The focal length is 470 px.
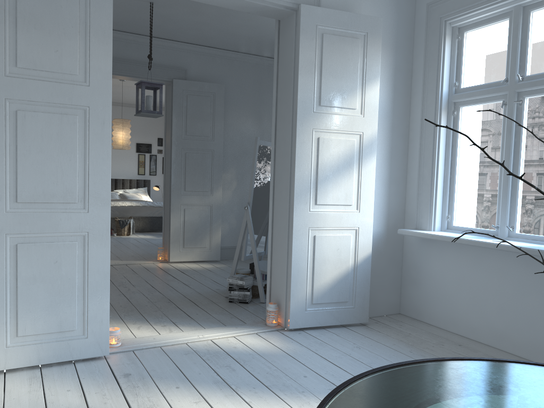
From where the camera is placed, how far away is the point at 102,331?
2.81 metres

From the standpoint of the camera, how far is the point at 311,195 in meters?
3.44

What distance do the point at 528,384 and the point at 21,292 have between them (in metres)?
2.44

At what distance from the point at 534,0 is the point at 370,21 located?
107 cm

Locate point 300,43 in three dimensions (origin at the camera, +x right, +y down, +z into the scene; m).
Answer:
(0.20, -1.19, 3.33)

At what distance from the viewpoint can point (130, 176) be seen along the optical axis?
11.3 m

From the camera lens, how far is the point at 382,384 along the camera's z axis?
4.62 ft

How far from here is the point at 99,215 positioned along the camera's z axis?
2749mm

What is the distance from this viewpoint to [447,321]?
3622mm

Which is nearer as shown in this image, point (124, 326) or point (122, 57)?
point (124, 326)

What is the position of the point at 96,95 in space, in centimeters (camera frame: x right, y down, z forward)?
(-100, -67, 270)

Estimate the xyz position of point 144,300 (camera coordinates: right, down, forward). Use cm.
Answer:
(-113, 78, 418)

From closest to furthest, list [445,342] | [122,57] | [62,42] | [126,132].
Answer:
1. [62,42]
2. [445,342]
3. [122,57]
4. [126,132]

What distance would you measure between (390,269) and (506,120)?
1471 millimetres

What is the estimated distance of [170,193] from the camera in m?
6.11

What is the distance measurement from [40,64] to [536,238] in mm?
3163

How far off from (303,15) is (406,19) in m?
1.05

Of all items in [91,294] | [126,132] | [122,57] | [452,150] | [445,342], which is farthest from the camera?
[126,132]

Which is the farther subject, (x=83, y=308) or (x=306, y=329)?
(x=306, y=329)

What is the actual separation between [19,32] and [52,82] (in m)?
0.29

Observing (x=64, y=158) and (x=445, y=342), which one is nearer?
(x=64, y=158)

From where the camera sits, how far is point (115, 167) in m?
11.1

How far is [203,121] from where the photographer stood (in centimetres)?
610
